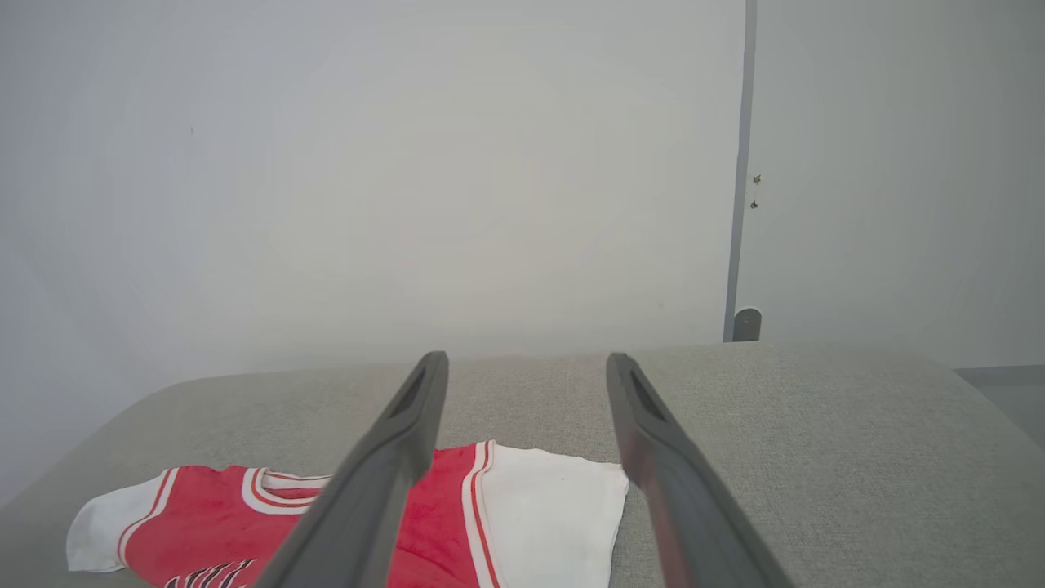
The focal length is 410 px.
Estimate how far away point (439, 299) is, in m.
0.672
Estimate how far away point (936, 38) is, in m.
0.469
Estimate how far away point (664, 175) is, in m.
0.547
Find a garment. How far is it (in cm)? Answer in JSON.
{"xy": [513, 509], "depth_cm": 30.7}
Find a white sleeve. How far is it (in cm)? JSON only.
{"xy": [553, 495], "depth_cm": 31.2}
